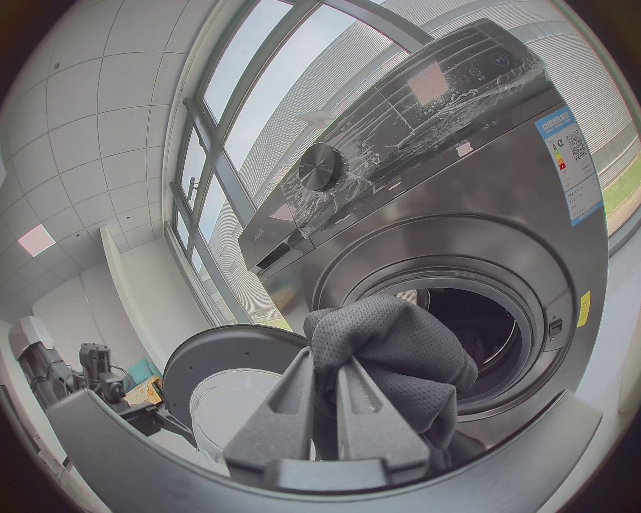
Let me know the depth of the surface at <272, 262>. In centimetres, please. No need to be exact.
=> I'd say 34 centimetres.
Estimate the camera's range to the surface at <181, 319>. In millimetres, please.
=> About 2657 millimetres from the camera.
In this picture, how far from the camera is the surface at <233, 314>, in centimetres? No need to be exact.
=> I'd say 231 centimetres.
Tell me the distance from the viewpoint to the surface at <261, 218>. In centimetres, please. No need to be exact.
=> It's 31 centimetres away.
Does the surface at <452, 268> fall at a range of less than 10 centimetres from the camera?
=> nope
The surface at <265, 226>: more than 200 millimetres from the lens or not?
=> yep
